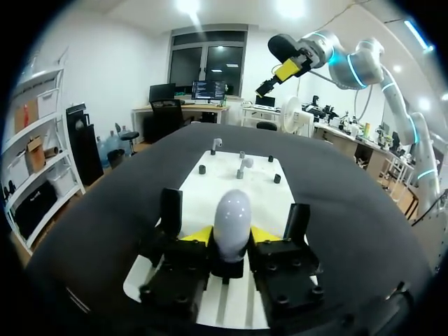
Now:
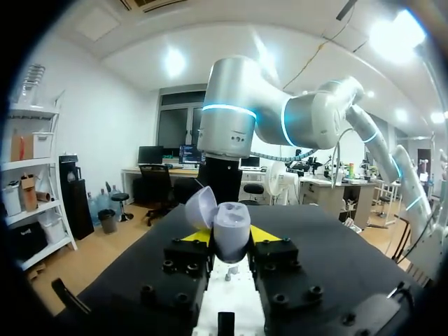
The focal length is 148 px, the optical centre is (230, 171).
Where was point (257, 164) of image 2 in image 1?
[272, 105]
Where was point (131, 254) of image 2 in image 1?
[134, 161]
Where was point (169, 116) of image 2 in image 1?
[181, 55]
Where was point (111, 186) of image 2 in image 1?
[121, 127]
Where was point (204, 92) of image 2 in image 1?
[220, 31]
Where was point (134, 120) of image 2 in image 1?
[144, 61]
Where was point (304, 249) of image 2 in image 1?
[321, 170]
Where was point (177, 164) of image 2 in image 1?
[189, 100]
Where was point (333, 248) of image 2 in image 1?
[349, 178]
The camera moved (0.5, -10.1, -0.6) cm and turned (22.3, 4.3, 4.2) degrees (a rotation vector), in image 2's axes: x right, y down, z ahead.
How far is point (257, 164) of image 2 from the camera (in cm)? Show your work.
Match in image 1: (272, 105)
Lens distortion: too large to triangulate
Depth by eye ≈ 254.6 cm
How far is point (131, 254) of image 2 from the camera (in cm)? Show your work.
Match in image 1: (134, 161)
Lens distortion: too large to triangulate
Depth by eye ≈ 25.0 cm
